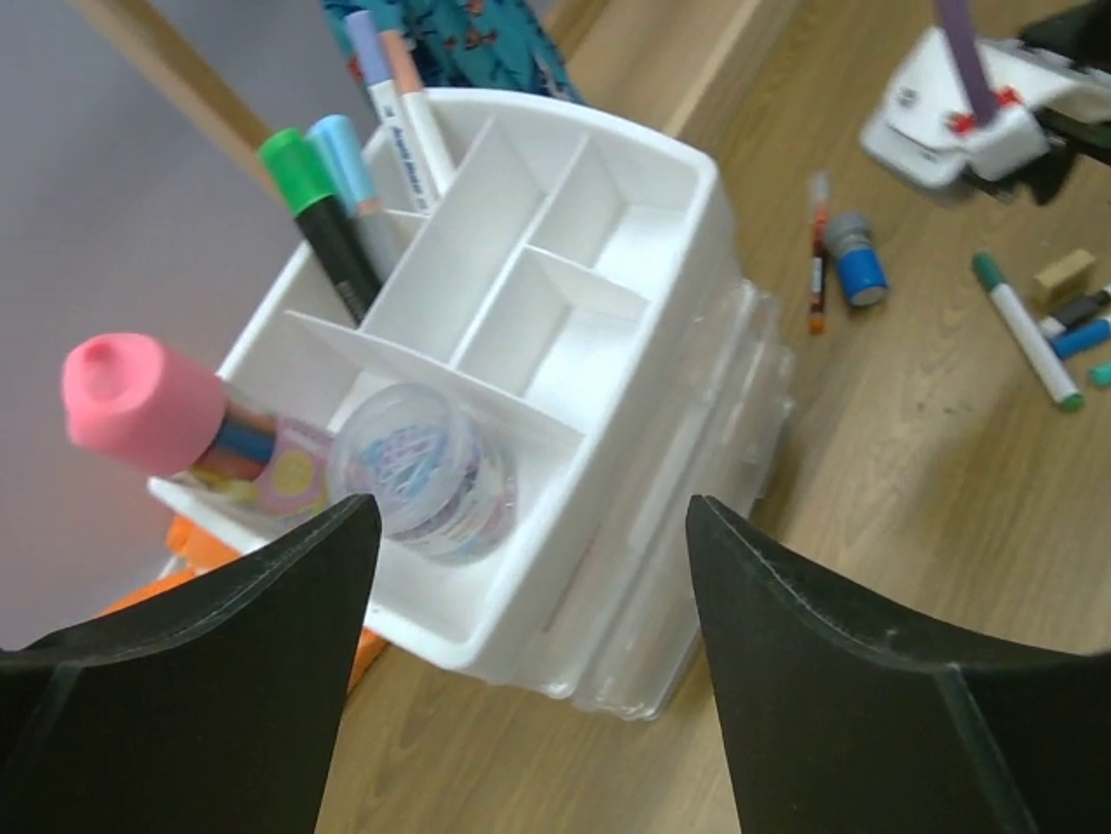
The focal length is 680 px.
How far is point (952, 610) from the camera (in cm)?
38.0
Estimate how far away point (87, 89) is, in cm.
50.6
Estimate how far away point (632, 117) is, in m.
0.66
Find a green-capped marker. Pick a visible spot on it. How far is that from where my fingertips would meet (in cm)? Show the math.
Where the fingertips would meet: pixel (530, 511), depth ≈ 14.9 cm
Green-capped marker: pixel (299, 172), depth ≈ 29.9 cm
Forward = object depth − fingertip depth = 29.9 − 14.9 = 15.0 cm
Right of the fingertips ≈ -10.9 cm
Down from the fingertips ≈ -13.0 cm
Distance = √(forward² + right² + down²) = √(15.0² + (-10.9)² + (-13.0)²) = 22.6 cm
